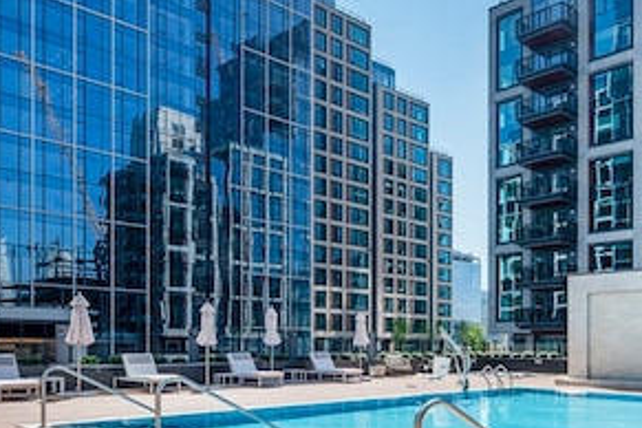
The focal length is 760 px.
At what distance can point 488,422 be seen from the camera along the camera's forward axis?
1355cm

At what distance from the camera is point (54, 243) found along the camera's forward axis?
4934 centimetres

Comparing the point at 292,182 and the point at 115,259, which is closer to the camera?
the point at 115,259

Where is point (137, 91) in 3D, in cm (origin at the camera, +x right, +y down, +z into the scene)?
(-1242, -858, 5461)

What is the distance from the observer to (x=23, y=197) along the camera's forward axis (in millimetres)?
48276

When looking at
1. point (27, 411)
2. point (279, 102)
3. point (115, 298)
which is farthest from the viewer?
point (279, 102)

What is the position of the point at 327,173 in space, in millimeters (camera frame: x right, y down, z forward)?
(878, -4129, 76132)

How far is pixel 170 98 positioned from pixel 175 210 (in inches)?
321

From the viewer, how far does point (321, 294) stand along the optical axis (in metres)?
74.7

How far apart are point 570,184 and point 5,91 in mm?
33292

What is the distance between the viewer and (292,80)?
220 feet

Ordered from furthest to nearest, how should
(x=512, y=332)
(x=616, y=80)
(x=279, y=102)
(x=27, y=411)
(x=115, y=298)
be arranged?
1. (x=279, y=102)
2. (x=115, y=298)
3. (x=512, y=332)
4. (x=616, y=80)
5. (x=27, y=411)

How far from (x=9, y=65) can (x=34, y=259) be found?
11665mm

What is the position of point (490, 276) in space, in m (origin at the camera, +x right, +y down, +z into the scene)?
(9.68, 3.55, 42.41)

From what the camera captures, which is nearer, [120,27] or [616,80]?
[616,80]

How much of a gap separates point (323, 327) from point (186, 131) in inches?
1007

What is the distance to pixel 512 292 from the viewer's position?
40744 mm

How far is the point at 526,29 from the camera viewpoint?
38.2m

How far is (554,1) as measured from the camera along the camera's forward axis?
40328 millimetres

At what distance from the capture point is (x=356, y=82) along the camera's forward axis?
78650 mm

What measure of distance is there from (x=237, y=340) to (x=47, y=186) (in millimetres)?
18398

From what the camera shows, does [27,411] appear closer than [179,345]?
Yes

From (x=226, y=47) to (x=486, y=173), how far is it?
26.7 meters
